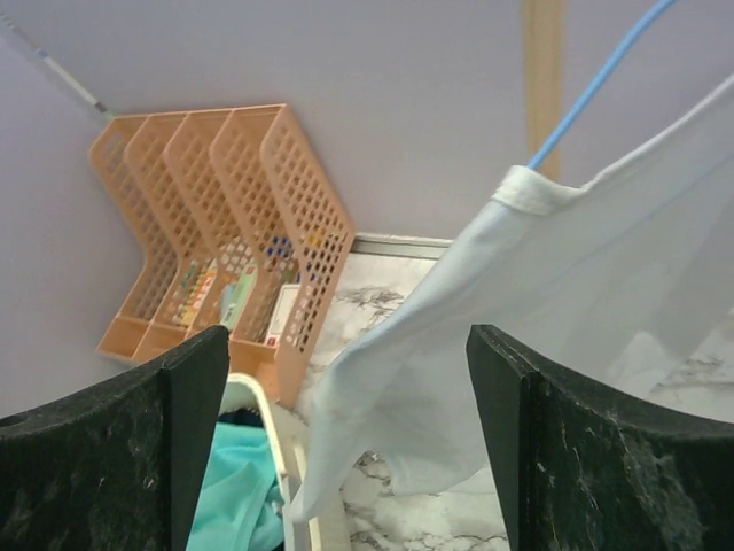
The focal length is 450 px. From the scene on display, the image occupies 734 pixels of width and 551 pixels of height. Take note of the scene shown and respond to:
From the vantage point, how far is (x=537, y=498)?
94 mm

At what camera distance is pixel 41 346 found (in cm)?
66.3

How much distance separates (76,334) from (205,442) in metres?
0.719

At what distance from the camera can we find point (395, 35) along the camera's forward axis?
45.2 centimetres

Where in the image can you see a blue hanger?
(596, 87)

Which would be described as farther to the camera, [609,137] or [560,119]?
[609,137]

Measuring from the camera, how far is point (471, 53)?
444 millimetres

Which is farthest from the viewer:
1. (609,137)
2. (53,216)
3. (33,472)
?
(53,216)

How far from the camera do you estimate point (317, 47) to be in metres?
0.493

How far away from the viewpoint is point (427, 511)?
20.88 inches

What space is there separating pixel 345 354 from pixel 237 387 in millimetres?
333

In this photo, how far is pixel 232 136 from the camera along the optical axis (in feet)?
1.977

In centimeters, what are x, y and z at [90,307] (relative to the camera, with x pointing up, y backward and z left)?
(-4.8, -72.6, 45.3)

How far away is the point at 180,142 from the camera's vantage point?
0.626 m

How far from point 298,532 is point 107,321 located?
54.9cm

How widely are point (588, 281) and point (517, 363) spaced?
0.175m

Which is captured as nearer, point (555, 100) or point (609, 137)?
point (555, 100)

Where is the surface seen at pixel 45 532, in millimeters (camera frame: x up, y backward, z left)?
(-37, -66, 48)
